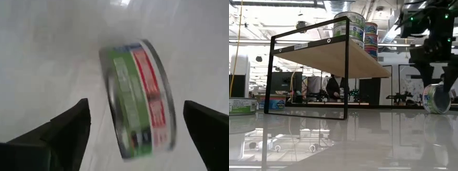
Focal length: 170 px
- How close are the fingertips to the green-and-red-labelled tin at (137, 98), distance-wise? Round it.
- 2 centimetres.
